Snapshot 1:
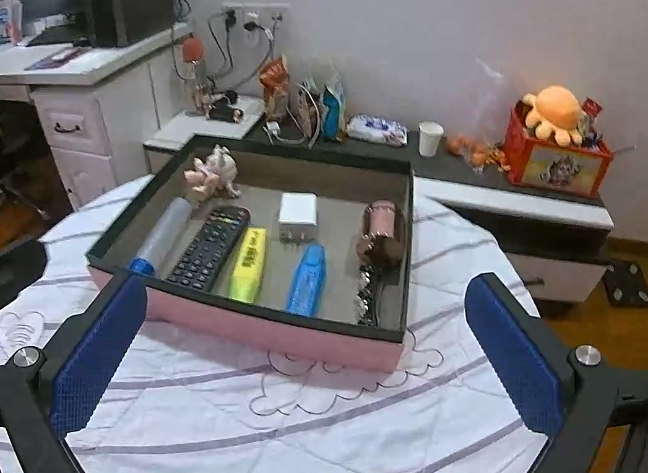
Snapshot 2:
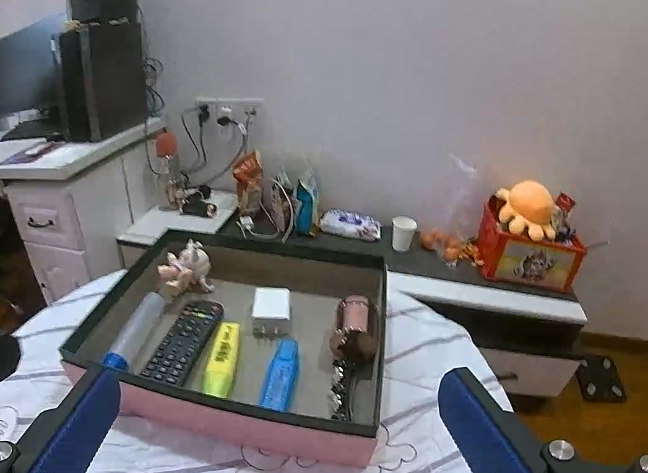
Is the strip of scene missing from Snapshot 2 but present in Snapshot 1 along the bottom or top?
bottom
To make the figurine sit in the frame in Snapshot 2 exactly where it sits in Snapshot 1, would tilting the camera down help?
yes
